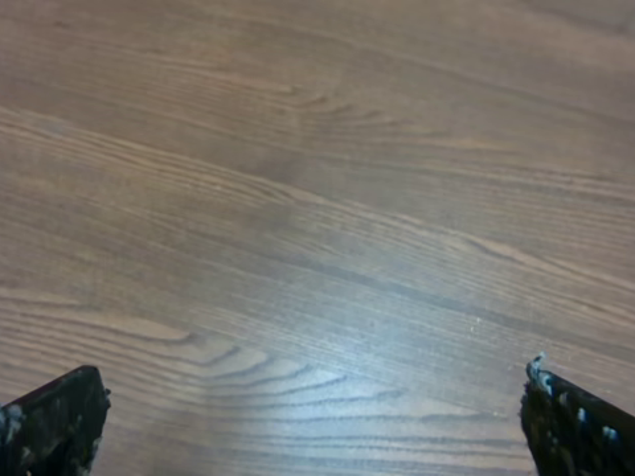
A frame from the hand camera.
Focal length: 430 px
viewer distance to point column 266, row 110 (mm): 459
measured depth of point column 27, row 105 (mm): 425
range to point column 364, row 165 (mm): 446
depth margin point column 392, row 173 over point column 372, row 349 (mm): 74
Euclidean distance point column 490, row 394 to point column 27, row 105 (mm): 518
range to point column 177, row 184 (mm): 411
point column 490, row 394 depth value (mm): 369
